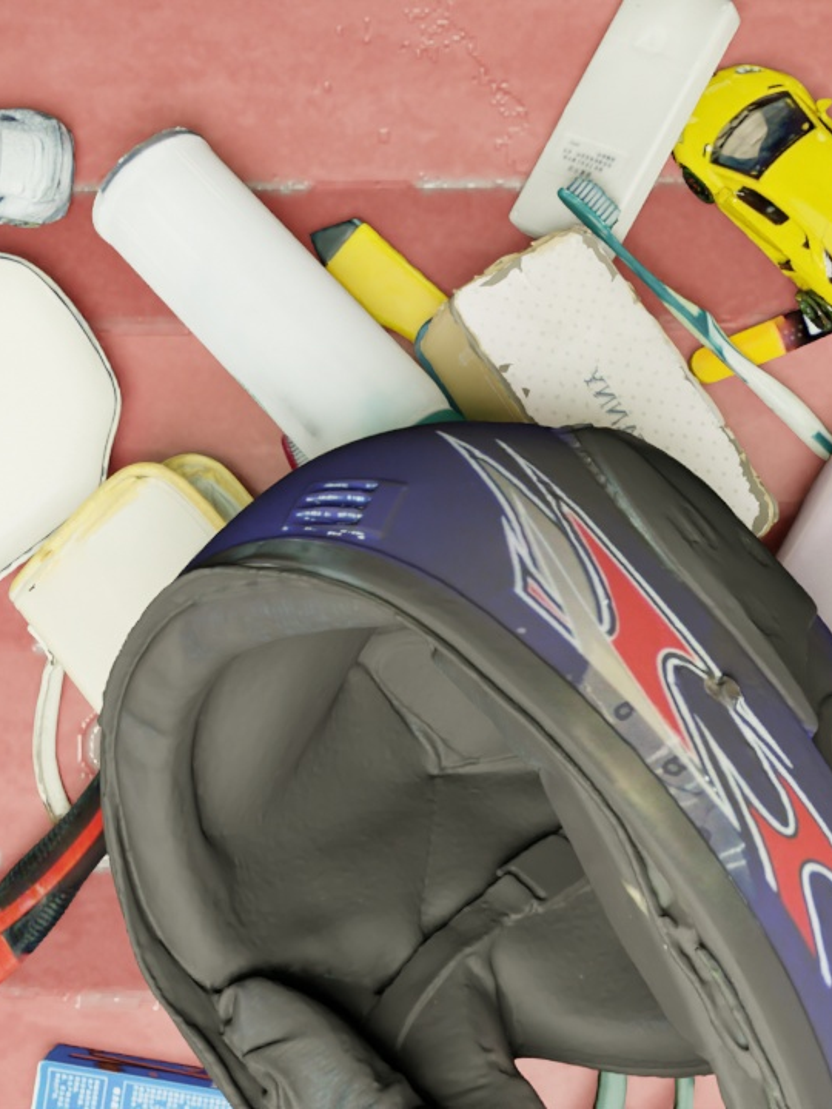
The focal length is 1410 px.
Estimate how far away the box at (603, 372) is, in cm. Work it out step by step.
Edges: (549, 234), (763, 535)
Physical size ≈ 16.7 cm
Apparent size = √((763 - 549)² + (535 - 234)²) = 369 px
Depth = focal length × physical size / apparent size = 1410 × 16.7 / 369 = 63.8 cm
